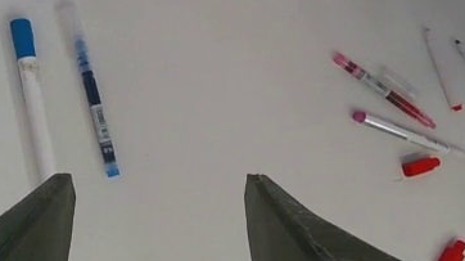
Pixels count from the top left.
For alignment with the blue cap at <22, 39>, is a left correction of the hand required? Answer: Yes.
How far must you still advance to be level with the blue cap at <22, 39>? A rough figure will do. Tell me briefly. Answer: The gripper's remaining advance to be level with the blue cap at <22, 39> is 216 mm.
